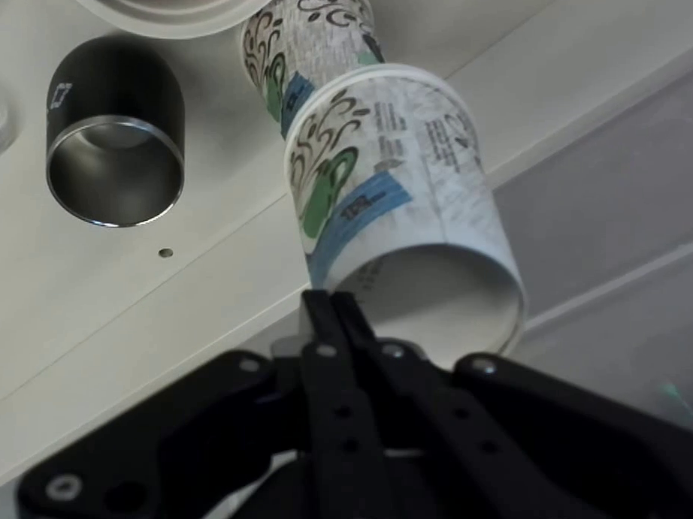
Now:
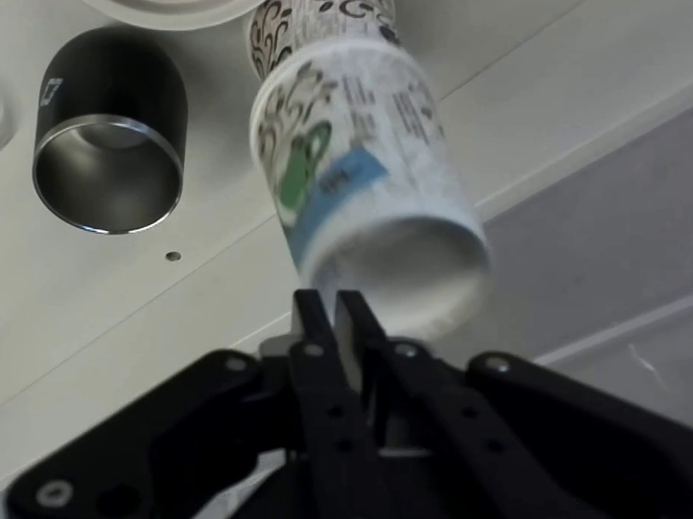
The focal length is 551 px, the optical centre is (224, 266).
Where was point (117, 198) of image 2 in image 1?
[124, 194]
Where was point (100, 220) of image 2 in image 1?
[109, 214]
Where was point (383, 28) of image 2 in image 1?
[365, 36]
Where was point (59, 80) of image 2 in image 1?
[68, 85]
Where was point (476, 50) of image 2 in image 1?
[446, 55]
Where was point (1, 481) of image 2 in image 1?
out of view
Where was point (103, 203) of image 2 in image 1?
[111, 198]
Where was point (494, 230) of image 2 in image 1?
hidden
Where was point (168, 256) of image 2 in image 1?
[161, 253]
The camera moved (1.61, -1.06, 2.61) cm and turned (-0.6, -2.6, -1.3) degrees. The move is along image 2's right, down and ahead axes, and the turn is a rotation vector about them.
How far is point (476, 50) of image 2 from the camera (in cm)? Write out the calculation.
Same point in image 1: (446, 55)
Lens distortion: small
With the camera's turn undone = (446, 55) rotated by (0.6, 2.6, 1.3) degrees = (482, 50)
Disparity in x = 482 - 476 = 6 px, too small to triangulate
Estimated depth ≈ 38.3 cm
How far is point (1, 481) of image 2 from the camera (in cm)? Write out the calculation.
Same point in image 1: out of view, so can't triangulate
Estimated depth ≈ 64.5 cm
